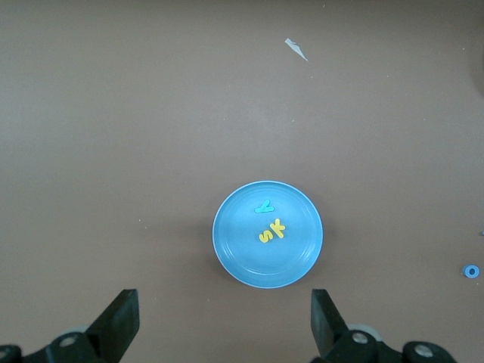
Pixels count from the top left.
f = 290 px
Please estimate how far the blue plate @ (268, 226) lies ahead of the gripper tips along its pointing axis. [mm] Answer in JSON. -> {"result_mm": 376}
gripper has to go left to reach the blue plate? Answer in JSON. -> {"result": false}
